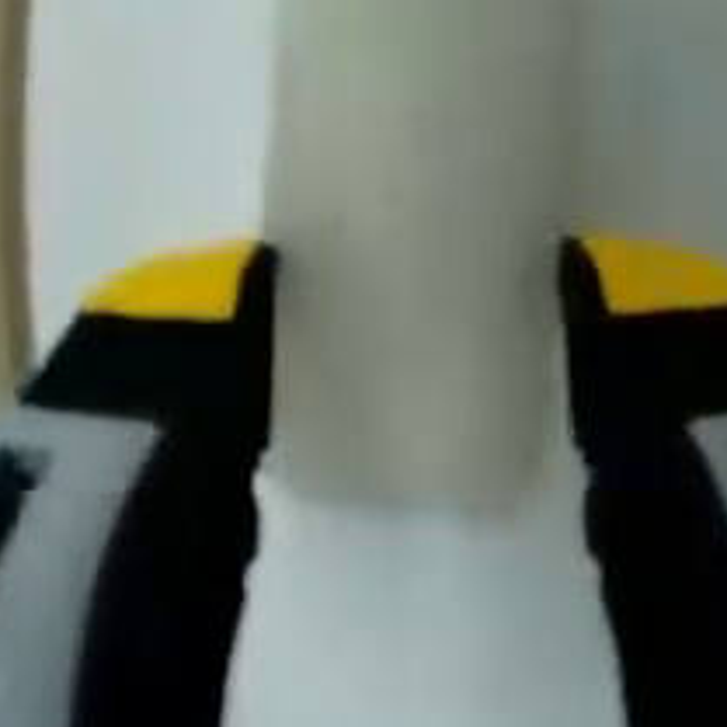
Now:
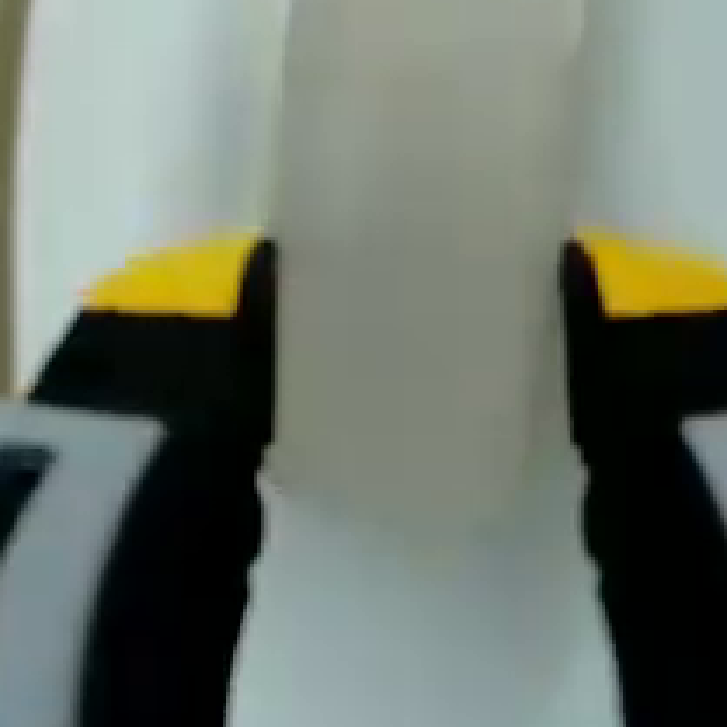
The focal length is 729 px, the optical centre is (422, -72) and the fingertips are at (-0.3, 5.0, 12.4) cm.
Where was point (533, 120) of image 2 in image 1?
[526, 123]
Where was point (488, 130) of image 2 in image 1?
[481, 135]
